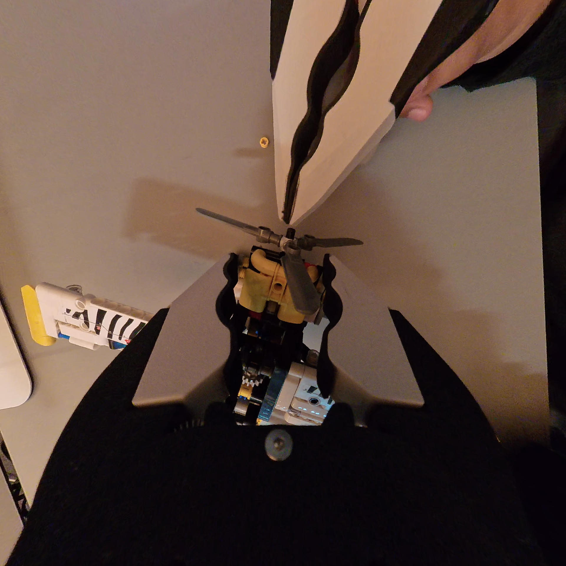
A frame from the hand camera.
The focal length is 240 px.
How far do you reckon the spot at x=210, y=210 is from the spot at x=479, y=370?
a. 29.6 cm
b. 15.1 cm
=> a. 29.6 cm
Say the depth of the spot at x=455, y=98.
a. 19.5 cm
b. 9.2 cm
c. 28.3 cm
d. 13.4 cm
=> a. 19.5 cm
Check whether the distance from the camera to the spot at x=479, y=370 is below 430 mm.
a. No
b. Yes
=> b. Yes
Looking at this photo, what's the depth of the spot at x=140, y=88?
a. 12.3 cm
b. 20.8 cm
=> b. 20.8 cm
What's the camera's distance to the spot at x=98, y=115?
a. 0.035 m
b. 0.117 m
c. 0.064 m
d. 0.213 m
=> d. 0.213 m
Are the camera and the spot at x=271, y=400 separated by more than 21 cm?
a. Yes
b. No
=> b. No
